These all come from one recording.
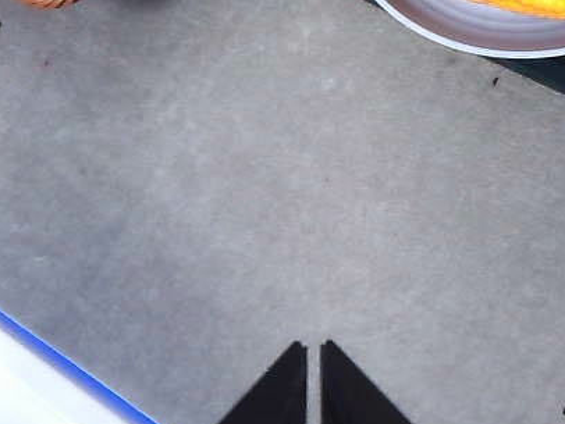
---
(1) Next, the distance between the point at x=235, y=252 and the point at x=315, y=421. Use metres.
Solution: 0.241 meters
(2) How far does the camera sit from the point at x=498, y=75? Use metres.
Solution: 0.315 meters
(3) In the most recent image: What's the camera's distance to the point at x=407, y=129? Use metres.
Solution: 0.326 meters
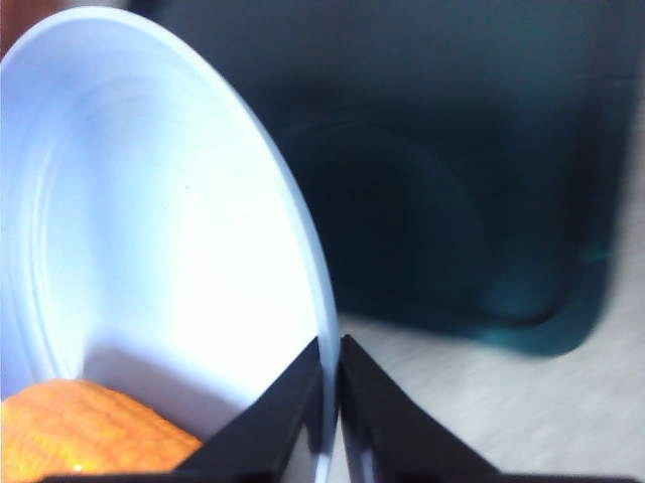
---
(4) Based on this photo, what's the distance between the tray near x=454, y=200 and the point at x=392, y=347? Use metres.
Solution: 0.066 meters
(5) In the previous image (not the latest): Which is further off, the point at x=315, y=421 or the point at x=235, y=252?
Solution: the point at x=235, y=252
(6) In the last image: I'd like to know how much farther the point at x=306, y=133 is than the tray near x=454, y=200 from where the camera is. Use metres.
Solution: 0.034 meters
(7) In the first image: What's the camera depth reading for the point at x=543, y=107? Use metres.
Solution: 0.308 meters
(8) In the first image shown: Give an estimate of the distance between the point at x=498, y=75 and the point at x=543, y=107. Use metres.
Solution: 0.027 meters
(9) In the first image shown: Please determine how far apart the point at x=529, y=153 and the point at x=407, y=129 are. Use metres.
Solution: 0.062 meters
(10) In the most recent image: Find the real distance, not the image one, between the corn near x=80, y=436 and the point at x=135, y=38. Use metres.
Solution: 0.116 meters
